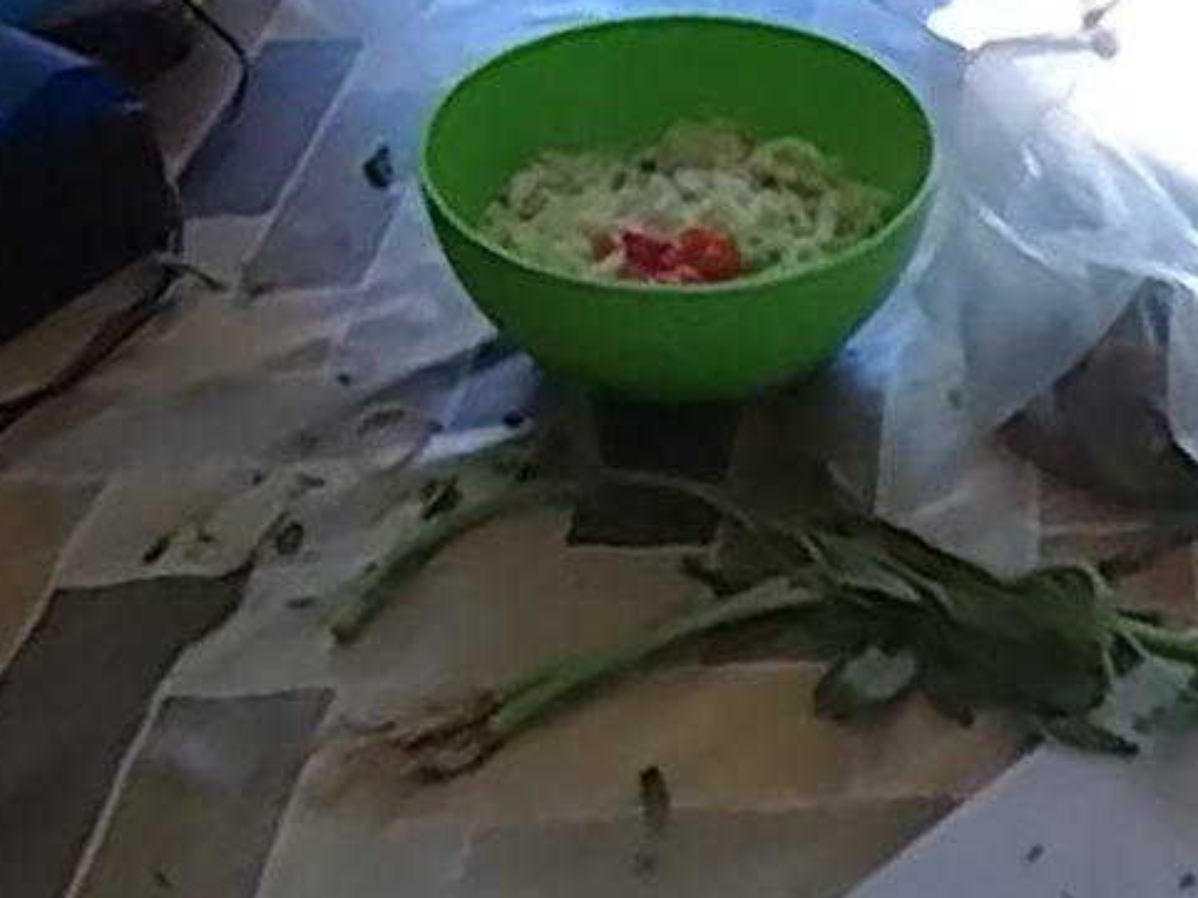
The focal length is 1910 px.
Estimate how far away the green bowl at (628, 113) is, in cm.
72.6
